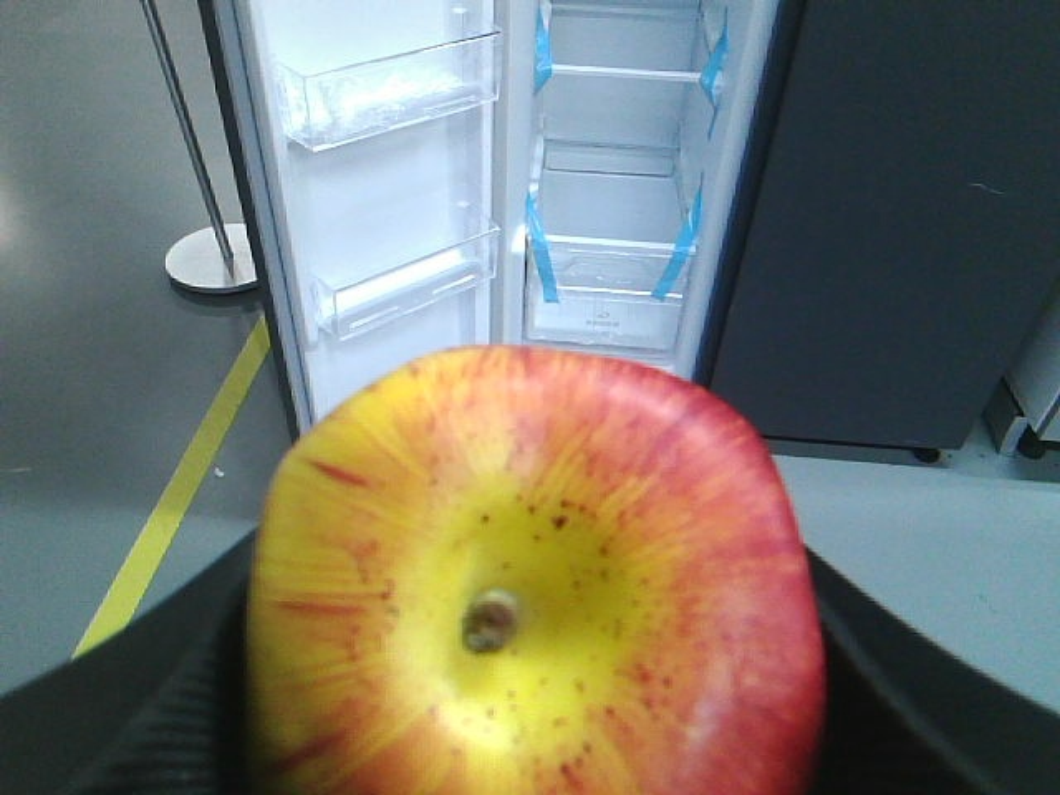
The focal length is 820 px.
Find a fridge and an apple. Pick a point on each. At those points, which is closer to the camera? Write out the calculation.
Fridge: at (469, 173), depth ≈ 117.5 cm
Apple: at (532, 575), depth ≈ 8.8 cm
Comparison: 8.8 < 117.5
Closer: apple
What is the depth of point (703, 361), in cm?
149.9
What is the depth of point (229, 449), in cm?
152.1
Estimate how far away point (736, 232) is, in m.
1.310
